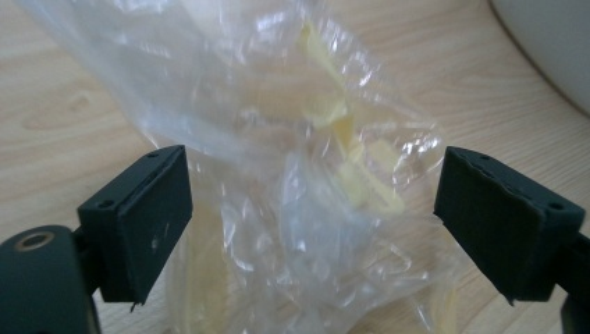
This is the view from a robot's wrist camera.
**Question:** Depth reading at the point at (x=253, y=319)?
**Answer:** ~4.1 inches

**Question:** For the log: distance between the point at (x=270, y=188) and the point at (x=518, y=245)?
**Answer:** ~3.6 inches

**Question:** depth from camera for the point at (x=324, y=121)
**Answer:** ~6.2 inches

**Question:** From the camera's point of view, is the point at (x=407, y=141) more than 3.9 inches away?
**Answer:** yes

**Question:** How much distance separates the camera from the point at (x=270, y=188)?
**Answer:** ~5.3 inches

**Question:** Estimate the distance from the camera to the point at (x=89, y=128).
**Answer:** ~5.6 inches

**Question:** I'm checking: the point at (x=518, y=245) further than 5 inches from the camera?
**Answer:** no

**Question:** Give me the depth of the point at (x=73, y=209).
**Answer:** ~4.9 inches

